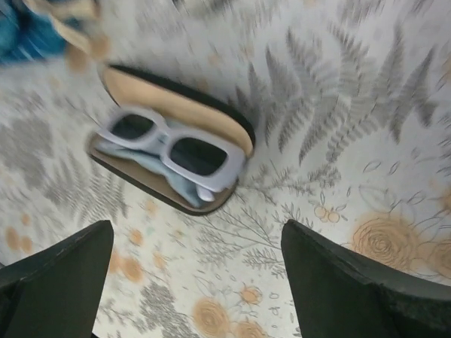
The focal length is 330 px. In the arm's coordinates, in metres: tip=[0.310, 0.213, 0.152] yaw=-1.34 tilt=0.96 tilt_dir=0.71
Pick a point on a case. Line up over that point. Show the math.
Case: pixel (137, 88)
Where the gripper would land: (289, 198)
Error right in the picture ≈ -0.123 m
Error up in the picture ≈ 0.095 m
Picture right, in the arm's axes = (cos(yaw), sin(yaw)) = (cos(-1.34), sin(-1.34)) = (0.229, -0.973)
Picture up, in the arm's axes = (-sin(yaw), cos(yaw)) = (0.973, 0.229)
Move = error right × picture right + error up × picture up = -0.123 × (0.229, -0.973) + 0.095 × (0.973, 0.229) = (0.064, 0.141) m
New position = tip + move = (0.310, 0.213) + (0.064, 0.141) = (0.374, 0.354) m
Distance to move = √(0.064² + 0.141²) = 0.155 m
Lined up to begin with (within 0.02 m)? 0.155 ≥ 0.02, so no
